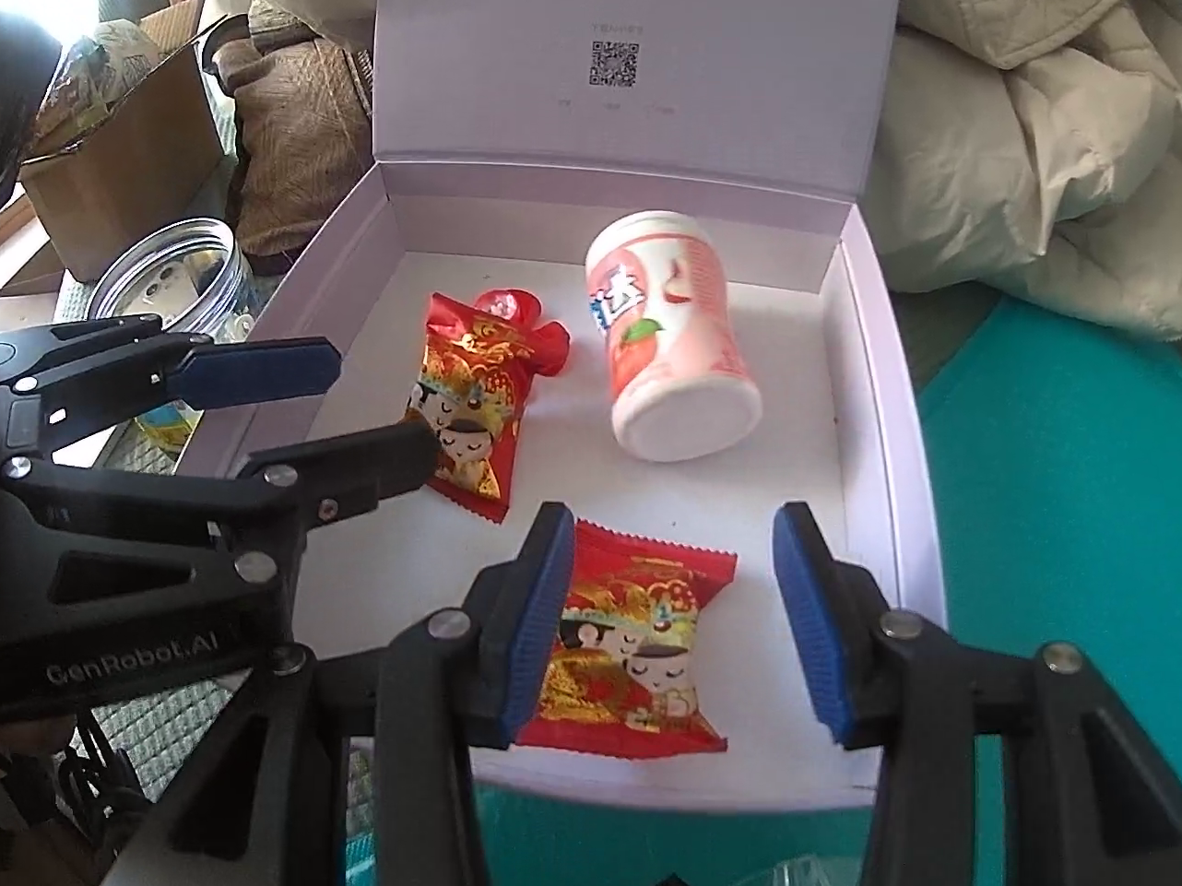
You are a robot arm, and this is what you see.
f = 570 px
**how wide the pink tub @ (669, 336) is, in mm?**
44 mm or so.

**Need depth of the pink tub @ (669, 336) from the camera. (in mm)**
Looks like 178 mm.

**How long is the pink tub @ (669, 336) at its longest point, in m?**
close to 0.094 m

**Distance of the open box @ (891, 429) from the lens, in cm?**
17.1 cm or so.

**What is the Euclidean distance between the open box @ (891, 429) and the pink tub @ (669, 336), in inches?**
I'd say 3.0 in.

